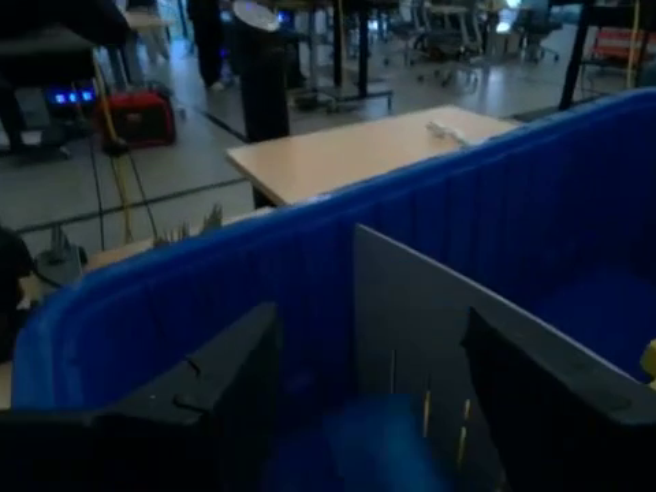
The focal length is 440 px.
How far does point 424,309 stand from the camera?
27.8cm

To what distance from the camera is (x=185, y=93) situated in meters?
3.909

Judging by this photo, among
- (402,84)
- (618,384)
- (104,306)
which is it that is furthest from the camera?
(402,84)

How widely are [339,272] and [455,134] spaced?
2.836 ft

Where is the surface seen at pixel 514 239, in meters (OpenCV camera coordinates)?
(0.175, -0.006, 0.418)

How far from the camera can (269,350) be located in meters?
0.093

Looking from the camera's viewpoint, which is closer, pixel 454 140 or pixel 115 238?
pixel 454 140

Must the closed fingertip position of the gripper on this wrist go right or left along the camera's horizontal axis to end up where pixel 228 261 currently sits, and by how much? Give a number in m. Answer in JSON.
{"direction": "left", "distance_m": 0.070}

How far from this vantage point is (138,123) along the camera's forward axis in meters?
3.053

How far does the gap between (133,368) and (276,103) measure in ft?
3.721

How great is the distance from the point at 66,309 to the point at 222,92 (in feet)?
13.485

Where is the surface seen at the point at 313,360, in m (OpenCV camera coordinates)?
(-0.011, 0.089, 0.347)

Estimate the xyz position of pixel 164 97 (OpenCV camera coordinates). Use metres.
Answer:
(-1.128, -1.023, 3.046)

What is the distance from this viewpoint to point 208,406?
60 millimetres

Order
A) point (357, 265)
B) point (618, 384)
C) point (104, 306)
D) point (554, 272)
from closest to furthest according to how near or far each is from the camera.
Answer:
1. point (618, 384)
2. point (104, 306)
3. point (357, 265)
4. point (554, 272)

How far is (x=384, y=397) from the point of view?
359 mm

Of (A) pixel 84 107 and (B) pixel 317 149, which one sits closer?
(B) pixel 317 149

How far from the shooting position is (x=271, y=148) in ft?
3.493

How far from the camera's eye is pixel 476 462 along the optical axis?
29.8cm

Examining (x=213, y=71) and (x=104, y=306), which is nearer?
(x=104, y=306)

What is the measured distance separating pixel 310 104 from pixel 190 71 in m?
1.368

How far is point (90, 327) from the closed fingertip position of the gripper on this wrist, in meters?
0.178

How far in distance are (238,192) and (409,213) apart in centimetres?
220.8

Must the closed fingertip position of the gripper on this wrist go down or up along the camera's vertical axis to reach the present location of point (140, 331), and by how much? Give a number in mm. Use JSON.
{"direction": "down", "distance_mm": 29}

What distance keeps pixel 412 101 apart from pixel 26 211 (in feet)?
9.492

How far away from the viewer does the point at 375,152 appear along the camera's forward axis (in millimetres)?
1024

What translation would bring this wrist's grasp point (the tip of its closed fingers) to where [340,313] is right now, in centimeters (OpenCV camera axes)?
(0.0, 3.3, 22.9)
